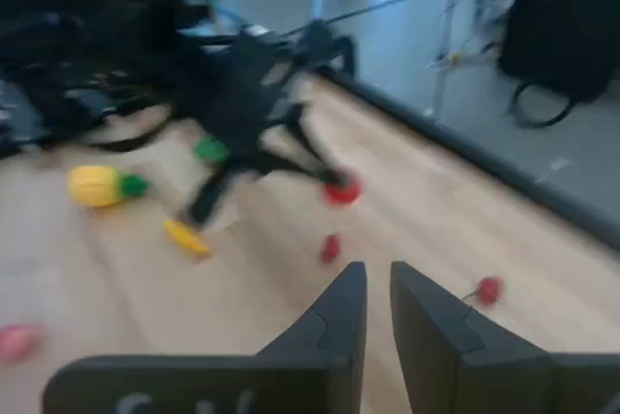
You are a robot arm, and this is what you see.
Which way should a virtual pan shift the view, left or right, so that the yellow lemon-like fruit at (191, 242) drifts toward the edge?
Right.
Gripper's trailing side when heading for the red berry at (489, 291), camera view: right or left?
Left.
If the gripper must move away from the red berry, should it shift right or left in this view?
Left.
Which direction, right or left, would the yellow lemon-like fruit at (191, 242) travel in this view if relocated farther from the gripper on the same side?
Left.
